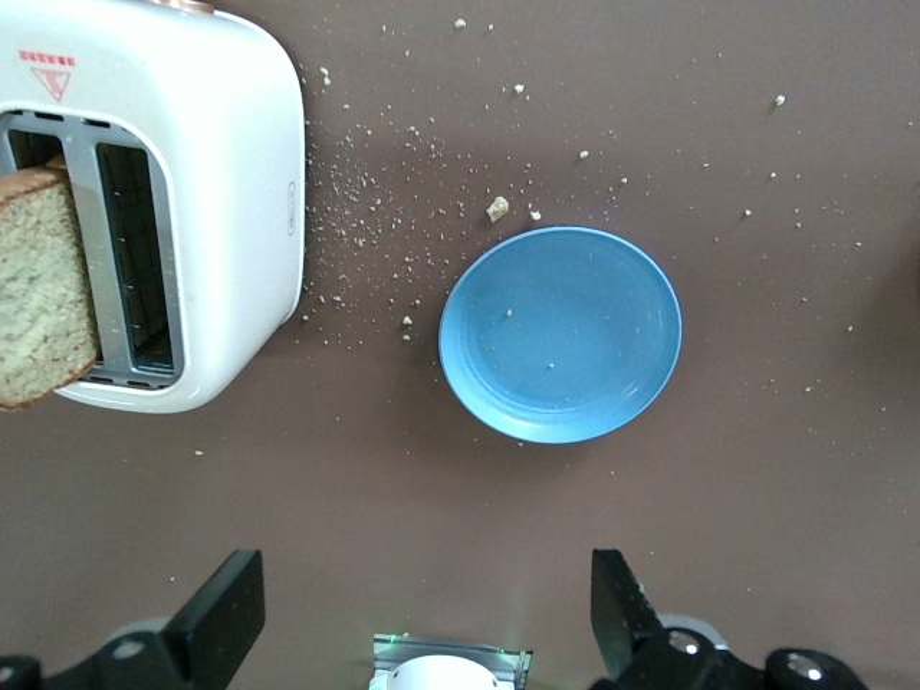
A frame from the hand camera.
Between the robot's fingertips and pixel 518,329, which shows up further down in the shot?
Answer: the robot's fingertips
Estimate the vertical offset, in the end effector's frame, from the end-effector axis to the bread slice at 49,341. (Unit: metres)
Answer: up: 0.056
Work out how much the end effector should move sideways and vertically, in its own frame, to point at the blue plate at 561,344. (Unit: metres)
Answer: right: 0.093, up: 0.040
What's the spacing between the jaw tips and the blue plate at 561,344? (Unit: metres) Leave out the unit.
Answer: 0.335
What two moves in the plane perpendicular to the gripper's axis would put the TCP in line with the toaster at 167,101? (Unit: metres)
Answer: left: 0.128, up: 0.170
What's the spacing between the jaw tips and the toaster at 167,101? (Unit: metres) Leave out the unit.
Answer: 0.238
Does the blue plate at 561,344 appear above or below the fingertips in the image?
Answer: above
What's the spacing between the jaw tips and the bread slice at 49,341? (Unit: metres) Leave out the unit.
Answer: 0.253
